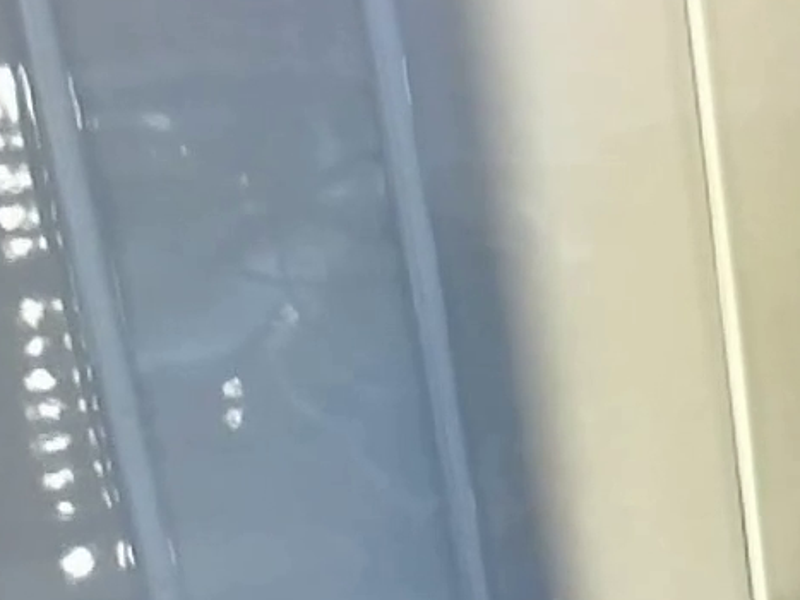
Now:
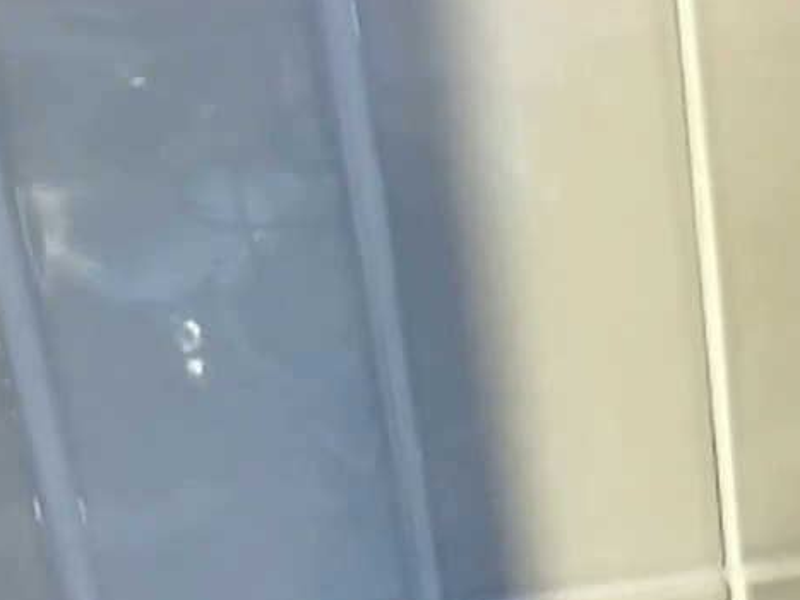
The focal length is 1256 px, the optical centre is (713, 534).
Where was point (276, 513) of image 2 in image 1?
[349, 578]
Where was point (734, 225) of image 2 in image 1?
[754, 308]
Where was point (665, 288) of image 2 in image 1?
[694, 366]
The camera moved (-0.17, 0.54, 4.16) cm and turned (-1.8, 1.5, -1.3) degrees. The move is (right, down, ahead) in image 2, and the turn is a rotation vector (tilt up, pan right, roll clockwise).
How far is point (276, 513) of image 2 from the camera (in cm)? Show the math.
Same point in image 1: (349, 578)
Lens distortion: small
Without the rotation = (349, 578) rotated by (1.8, -1.5, 1.3) degrees = (313, 530)
Disparity in x = 313 − 276 = 37 px
Pixels from centre = 313 − 713 = -400 px
Depth = (focal length × move right − pixels from centre × move ahead) / disparity = (1256 × (-0.17) − (-400) × 4.16) / 37 = (-213.52 − (-1664)) / 37 = 1450.48 / 37 = 39.2 cm
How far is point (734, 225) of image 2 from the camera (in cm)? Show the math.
Same point in image 1: (754, 308)
Lens distortion: small
Without the rotation = (754, 308) rotated by (1.8, -1.5, 1.3) degrees = (727, 268)
Disparity in y = 268 − 225 = 43 px
Pixels from centre = 268 − 534 = -266 px
Depth = (focal length × move down − pixels from centre × move ahead) / disparity = (1256 × 0.54 − (-266) × 4.16) / 43 = (678.24 − (-1106.56)) / 43 = 1784.8 / 43 = 41.5 cm
